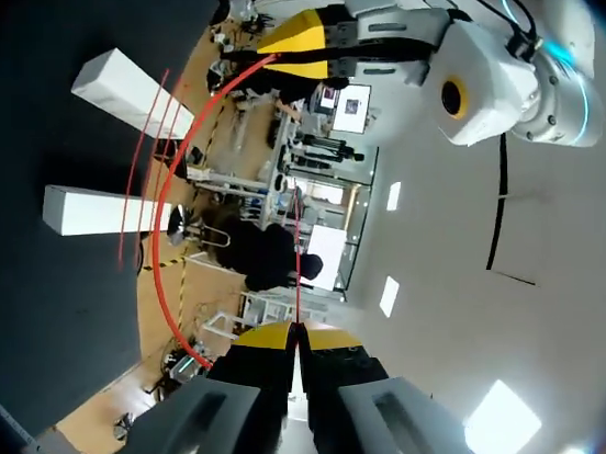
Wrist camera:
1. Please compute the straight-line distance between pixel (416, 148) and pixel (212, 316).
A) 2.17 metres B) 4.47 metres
B
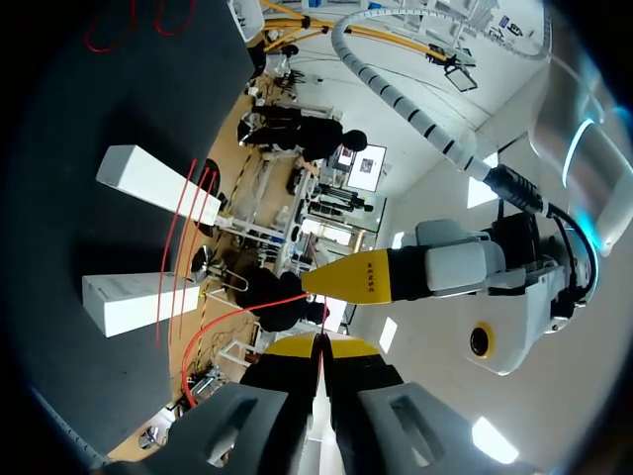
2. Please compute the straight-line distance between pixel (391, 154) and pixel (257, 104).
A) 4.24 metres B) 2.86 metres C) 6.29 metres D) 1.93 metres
B
